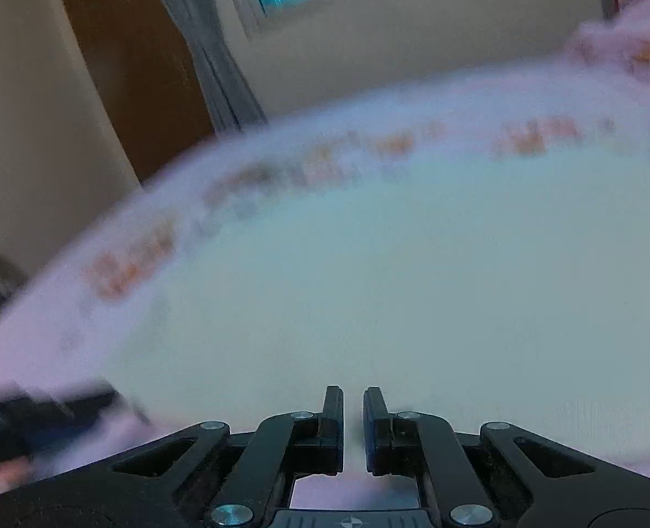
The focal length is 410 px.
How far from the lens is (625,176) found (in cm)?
22.8

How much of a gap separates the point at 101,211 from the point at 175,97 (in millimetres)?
841

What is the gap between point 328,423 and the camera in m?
0.097

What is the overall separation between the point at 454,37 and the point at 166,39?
55.58 inches

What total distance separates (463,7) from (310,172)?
133.4cm

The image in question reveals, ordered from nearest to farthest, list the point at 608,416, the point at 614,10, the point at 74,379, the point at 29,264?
1. the point at 608,416
2. the point at 74,379
3. the point at 614,10
4. the point at 29,264

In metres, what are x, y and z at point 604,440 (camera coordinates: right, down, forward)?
(0.088, 0.054, 0.097)

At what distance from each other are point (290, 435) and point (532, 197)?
238mm

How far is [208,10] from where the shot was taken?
1.589 meters

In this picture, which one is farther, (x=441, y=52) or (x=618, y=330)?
(x=441, y=52)

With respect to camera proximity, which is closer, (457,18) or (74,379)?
(74,379)

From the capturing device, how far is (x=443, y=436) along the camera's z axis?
8.1cm

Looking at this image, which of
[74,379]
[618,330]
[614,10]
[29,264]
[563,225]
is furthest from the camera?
[29,264]

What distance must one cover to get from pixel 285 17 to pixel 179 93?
27.89 inches

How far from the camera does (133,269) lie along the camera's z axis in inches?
17.55

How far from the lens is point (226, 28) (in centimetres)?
167.7

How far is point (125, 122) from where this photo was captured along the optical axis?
85.76 inches

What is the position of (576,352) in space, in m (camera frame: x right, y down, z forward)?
(0.092, 0.031, 0.126)

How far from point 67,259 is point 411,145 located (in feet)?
2.224

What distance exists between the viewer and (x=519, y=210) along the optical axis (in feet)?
0.792

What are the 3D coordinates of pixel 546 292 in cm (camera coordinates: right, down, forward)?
(9.6, 1.1, 15.9)

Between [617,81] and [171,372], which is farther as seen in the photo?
[617,81]

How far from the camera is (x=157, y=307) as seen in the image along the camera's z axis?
326mm
